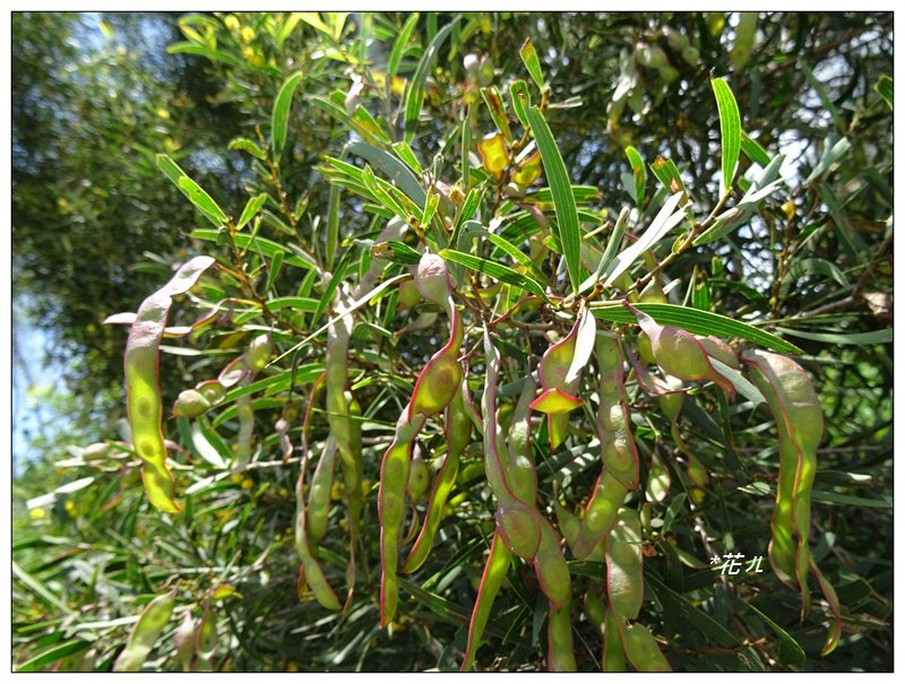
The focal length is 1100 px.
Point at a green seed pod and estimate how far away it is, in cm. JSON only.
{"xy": [146, 632], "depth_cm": 44.6}
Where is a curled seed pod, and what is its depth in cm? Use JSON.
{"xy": [794, 474], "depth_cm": 30.3}
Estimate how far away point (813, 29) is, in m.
0.562
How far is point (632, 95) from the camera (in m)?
0.488
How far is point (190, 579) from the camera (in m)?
0.538
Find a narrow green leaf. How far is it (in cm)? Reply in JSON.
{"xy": [696, 323], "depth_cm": 31.3}
